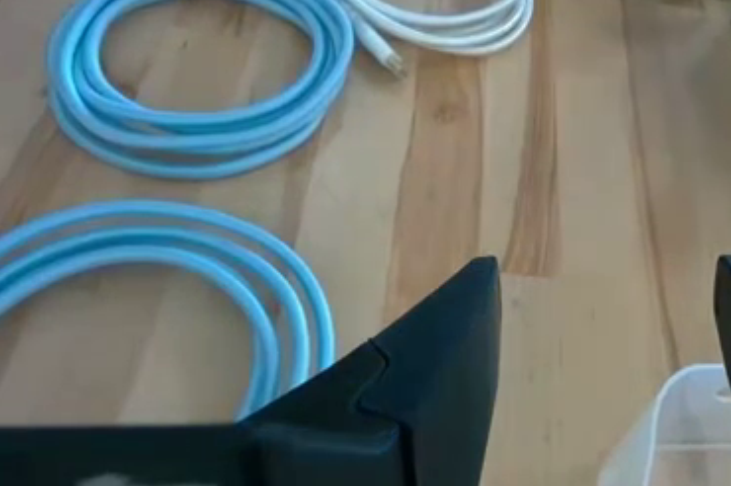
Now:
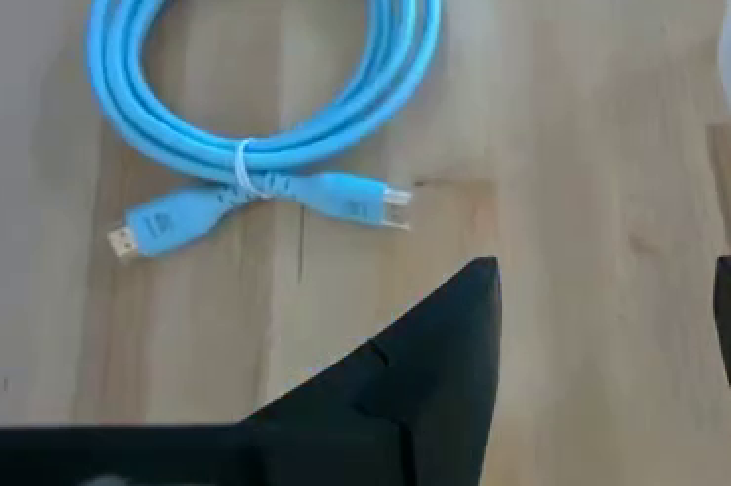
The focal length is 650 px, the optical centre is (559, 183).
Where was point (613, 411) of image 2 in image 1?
out of view
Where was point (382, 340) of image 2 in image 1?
on the gripper
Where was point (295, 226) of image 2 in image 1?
out of view
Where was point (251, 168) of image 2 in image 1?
out of view
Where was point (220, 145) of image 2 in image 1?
out of view
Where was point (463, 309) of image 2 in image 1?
on the gripper
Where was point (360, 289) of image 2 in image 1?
out of view
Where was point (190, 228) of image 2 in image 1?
out of view
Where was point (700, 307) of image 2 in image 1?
out of view
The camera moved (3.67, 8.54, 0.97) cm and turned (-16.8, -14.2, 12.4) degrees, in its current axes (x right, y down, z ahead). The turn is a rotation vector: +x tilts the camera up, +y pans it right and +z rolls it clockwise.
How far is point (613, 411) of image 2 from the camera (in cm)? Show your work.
In image 1: out of view, so can't triangulate
Depth ≈ 23.5 cm
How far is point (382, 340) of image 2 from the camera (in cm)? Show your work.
In image 1: it moves with the camera, so can't triangulate
Depth ≈ 7.5 cm
